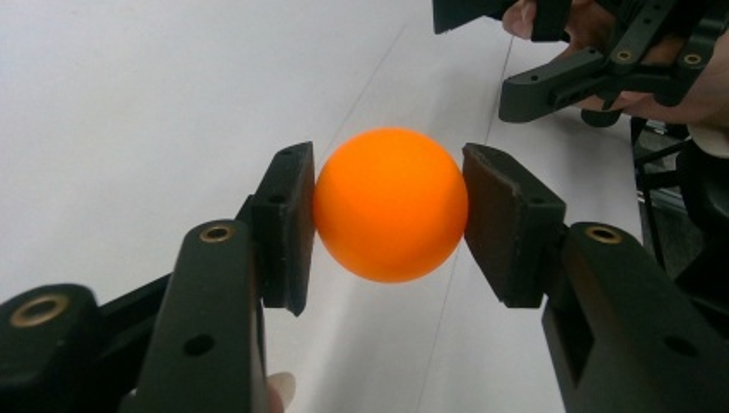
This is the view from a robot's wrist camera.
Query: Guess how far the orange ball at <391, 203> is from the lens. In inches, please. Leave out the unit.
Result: 3.0
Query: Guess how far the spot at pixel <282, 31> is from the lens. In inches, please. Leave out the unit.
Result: 11.6
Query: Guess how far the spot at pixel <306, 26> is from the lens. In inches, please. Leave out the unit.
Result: 12.0
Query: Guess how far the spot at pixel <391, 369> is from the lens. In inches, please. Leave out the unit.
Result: 6.4
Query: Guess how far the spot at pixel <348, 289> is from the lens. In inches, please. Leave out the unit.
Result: 7.1
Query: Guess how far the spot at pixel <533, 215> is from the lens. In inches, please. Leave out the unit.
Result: 2.9
